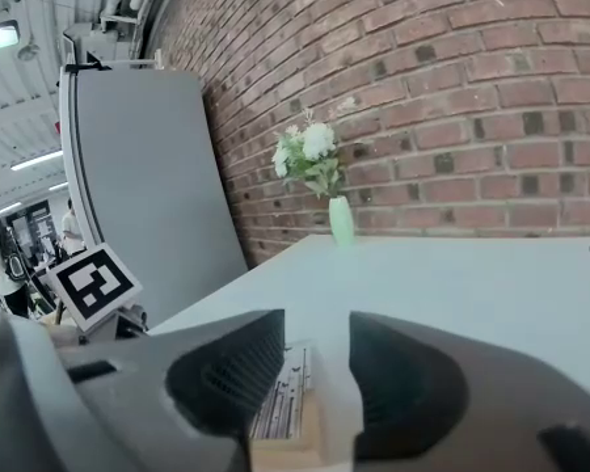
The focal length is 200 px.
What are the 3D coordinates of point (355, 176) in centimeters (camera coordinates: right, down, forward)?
(15.3, -15.1, 46.9)

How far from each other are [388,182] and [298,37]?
48.0cm

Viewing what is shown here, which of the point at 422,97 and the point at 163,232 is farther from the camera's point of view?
the point at 163,232

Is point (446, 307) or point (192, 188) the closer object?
point (446, 307)

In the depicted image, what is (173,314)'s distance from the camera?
0.685 meters

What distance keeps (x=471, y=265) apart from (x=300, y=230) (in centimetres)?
51.0

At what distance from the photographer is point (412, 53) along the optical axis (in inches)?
10.29

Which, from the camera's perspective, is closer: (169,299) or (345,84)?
(345,84)

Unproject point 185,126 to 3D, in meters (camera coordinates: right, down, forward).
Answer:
(-0.441, -0.420, 0.669)

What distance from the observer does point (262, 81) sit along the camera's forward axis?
1.766 ft

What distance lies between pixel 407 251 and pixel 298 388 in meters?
0.333

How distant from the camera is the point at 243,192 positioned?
2.739 feet

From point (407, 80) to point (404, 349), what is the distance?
468mm

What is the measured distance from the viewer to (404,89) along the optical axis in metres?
0.309

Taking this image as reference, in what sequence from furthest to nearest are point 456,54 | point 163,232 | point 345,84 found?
point 163,232 > point 345,84 > point 456,54

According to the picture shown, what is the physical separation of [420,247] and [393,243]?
6.5 cm

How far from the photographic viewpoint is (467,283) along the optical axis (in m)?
0.232

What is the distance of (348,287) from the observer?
32.9 cm

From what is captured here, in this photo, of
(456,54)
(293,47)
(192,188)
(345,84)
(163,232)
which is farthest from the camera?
(192,188)

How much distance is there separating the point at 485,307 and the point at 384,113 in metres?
0.409

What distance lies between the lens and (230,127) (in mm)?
739

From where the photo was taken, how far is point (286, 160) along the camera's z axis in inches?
17.52

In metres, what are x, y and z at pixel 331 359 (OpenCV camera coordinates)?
(0.038, 0.143, 0.207)
